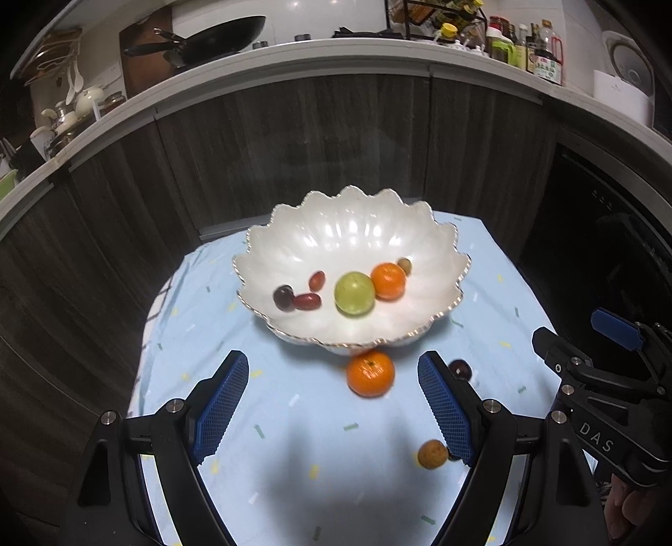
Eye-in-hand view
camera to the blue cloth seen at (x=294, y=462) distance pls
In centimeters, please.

~20.0 centimeters.

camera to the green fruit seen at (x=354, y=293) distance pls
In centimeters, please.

~28.7 centimeters.

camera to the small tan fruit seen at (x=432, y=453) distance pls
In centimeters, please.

~17.8 centimeters.

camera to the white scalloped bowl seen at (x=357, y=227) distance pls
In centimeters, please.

~40.5 centimeters.

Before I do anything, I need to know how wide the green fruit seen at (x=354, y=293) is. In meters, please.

~0.048 meters.

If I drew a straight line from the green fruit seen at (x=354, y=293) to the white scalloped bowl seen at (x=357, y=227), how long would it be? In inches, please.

~6.2 inches.

